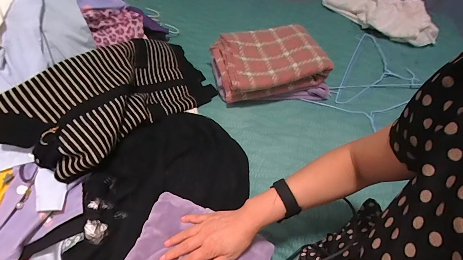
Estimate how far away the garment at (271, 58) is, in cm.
82.1
